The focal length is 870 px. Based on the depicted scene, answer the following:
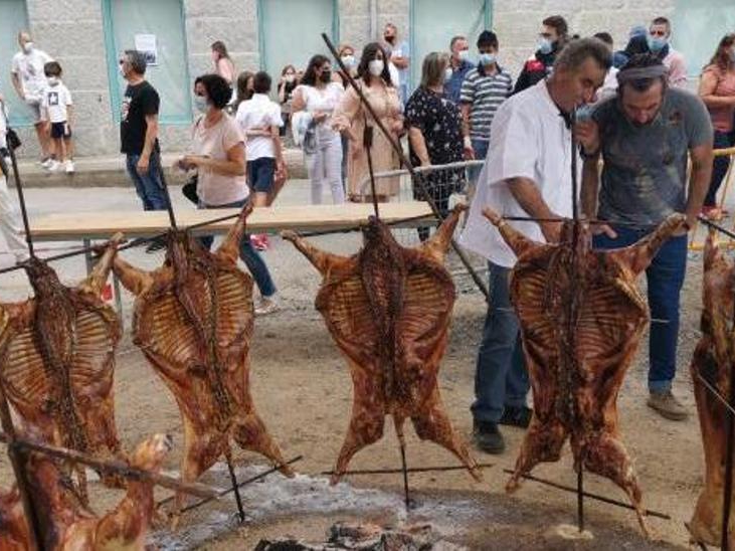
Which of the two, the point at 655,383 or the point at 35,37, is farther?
the point at 35,37

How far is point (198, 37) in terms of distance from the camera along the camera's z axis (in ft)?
46.3

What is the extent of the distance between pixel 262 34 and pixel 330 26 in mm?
1139

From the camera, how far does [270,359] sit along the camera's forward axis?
6367mm

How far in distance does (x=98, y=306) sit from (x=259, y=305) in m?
3.81

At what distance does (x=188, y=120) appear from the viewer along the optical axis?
14.9 metres

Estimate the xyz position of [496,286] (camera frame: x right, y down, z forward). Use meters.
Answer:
(0.67, 0.05, 4.52)

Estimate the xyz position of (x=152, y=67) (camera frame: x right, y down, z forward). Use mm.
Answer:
(-3625, -3495, 14461)

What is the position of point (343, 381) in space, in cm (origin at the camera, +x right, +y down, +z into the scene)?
(-17, 73, 595)

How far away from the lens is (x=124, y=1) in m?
14.0

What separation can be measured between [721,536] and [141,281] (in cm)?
256

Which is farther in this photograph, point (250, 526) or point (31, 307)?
point (250, 526)

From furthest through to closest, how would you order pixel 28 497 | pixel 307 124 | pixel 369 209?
pixel 307 124
pixel 369 209
pixel 28 497

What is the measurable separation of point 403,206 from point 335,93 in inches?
150

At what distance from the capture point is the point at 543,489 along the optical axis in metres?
4.40

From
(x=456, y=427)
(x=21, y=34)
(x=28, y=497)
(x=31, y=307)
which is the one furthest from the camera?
(x=21, y=34)

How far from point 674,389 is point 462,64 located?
7.47 m

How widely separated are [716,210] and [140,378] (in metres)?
6.44

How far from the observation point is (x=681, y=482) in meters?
4.46

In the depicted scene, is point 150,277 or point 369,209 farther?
point 369,209

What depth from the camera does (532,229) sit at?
442cm

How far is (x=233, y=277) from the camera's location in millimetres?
3910

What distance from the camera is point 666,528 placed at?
4009 millimetres
